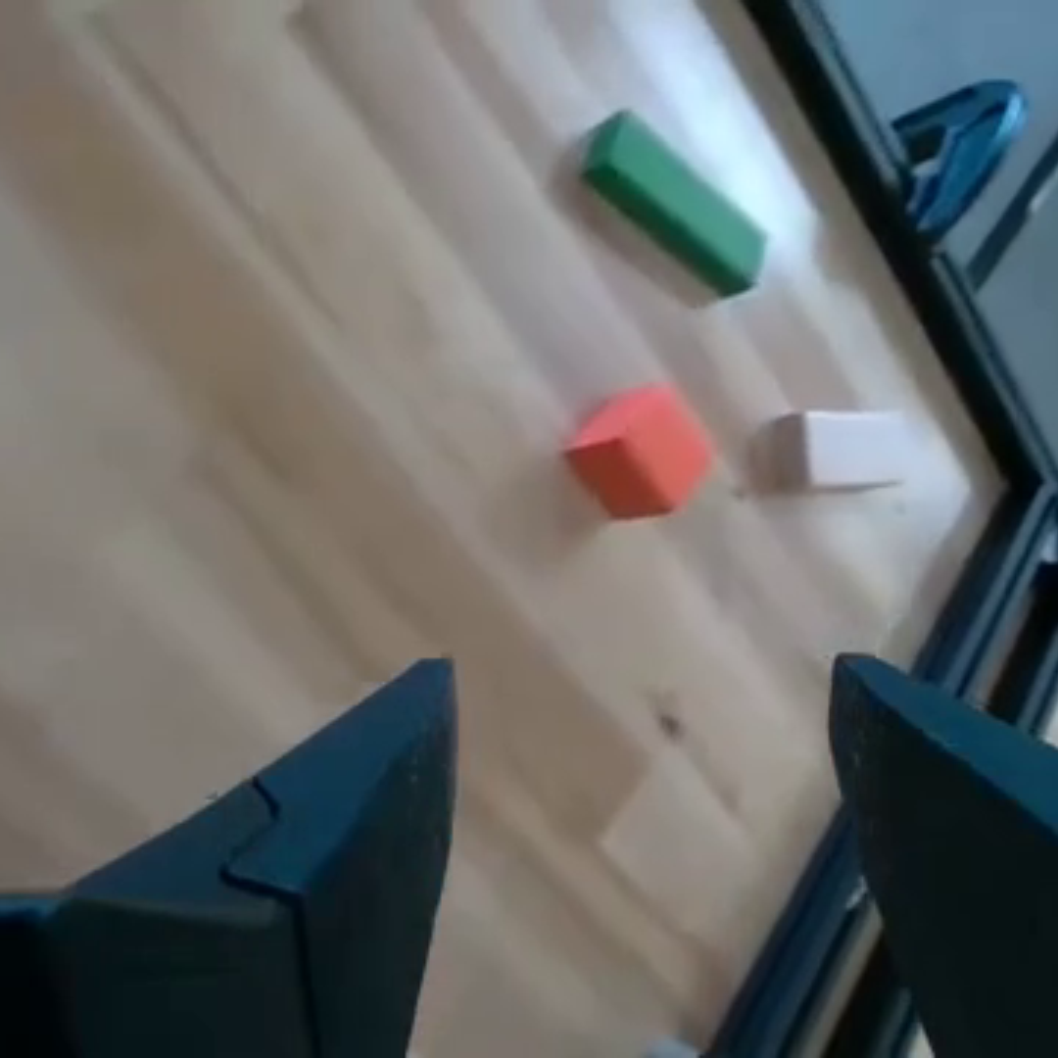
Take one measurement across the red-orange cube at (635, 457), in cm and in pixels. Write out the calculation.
Physical span ≈ 4.3 cm
Edges: (590, 492), (694, 414)
Span in the image = √((694 - 590)² + (492 - 414)²) = 130 px
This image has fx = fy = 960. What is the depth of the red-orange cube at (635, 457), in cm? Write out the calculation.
Distance from the camera = focal length × physical span / span in the image = 960 × 4.3 / 130 = 31.8 cm
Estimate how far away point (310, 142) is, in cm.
27.2
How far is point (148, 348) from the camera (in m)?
0.241
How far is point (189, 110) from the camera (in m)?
0.252
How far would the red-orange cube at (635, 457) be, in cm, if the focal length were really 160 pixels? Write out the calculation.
Distance from the camera = focal length × physical span / span in the image = 160 × 4.3 / 130 = 5.3 cm
